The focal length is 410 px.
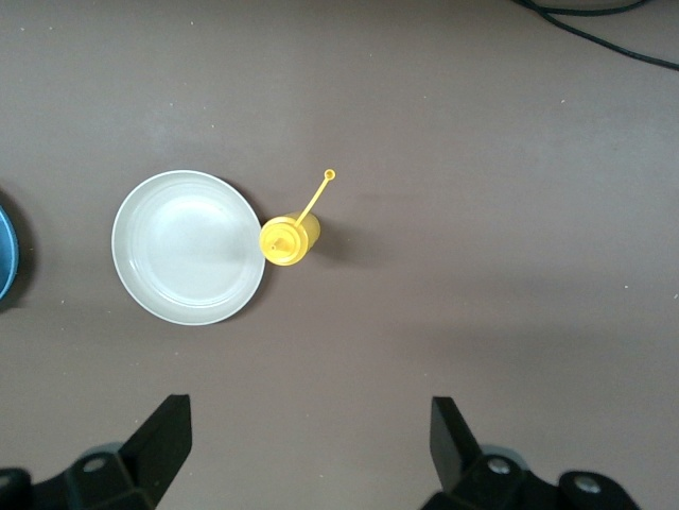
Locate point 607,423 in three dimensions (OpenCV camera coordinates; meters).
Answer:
(0.363, 0.228, 0.556)

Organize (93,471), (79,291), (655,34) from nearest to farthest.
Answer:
(93,471)
(655,34)
(79,291)

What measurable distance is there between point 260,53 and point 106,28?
195mm

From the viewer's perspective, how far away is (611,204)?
1.675 feet

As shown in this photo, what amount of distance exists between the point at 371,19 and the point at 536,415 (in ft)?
1.828

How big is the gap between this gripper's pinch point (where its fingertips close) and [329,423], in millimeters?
445

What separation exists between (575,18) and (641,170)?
200 millimetres

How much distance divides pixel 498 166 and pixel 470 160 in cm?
3.5

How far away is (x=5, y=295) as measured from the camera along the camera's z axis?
1.857 ft

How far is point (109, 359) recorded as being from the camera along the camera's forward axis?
57.4 centimetres

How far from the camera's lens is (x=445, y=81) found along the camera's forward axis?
0.497 meters

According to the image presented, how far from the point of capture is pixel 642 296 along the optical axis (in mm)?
527

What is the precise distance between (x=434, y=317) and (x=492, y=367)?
10.6 cm

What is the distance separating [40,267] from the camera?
557 mm

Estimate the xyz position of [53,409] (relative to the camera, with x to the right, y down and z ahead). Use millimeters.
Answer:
(-419, 222, 590)

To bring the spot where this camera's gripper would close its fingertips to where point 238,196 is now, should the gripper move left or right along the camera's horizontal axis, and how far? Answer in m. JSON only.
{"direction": "left", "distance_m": 0.116}

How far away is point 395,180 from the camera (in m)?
0.516

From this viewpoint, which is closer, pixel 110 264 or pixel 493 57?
pixel 493 57

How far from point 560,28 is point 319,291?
1.419 feet

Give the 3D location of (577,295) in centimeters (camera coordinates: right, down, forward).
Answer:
(30.6, 5.1, 53.0)

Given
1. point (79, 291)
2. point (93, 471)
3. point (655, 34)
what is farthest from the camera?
point (79, 291)

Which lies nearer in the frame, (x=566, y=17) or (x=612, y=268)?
(x=566, y=17)

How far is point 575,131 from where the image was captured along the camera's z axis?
0.499 meters

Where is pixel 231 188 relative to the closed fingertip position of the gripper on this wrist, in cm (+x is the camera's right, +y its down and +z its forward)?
(-12.3, -14.3, 33.6)

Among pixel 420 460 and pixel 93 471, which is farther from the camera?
pixel 420 460

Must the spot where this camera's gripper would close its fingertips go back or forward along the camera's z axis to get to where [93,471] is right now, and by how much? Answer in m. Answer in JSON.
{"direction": "back", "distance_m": 0.062}

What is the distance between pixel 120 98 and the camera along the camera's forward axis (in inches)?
20.36
